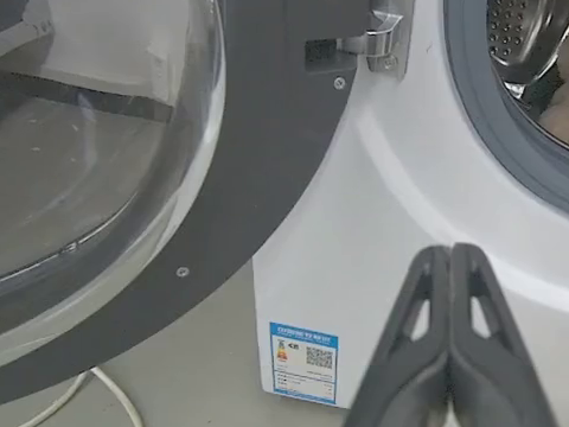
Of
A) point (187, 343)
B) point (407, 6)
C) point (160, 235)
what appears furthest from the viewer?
point (187, 343)

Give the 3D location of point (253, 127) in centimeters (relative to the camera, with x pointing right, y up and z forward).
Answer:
(-1.7, 5.0, 36.5)

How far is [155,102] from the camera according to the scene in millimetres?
317

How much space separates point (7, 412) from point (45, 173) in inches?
17.47

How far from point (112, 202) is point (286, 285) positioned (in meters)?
0.231

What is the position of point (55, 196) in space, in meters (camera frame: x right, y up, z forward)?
(-0.115, 0.008, 0.354)

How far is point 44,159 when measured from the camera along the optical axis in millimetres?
346

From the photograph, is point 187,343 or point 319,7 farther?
point 187,343

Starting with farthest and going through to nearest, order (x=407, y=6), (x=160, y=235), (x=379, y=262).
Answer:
(x=379, y=262), (x=407, y=6), (x=160, y=235)

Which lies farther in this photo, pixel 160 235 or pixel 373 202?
pixel 373 202

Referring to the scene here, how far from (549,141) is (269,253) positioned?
26.2 centimetres

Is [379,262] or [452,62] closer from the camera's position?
[452,62]

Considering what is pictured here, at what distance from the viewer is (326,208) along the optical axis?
0.487 metres

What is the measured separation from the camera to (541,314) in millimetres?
458

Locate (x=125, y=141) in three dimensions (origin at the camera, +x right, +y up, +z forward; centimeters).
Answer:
(-7.6, 3.5, 33.0)

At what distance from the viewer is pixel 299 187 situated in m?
0.399

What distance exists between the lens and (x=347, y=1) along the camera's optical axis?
0.349 metres

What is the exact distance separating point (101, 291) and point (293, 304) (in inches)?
10.82

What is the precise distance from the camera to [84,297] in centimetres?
30.2

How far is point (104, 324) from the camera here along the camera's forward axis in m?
0.398

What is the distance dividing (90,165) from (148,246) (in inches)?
2.57

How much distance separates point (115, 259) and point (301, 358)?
1.085 ft

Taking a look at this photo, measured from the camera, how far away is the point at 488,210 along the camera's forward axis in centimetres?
45.1
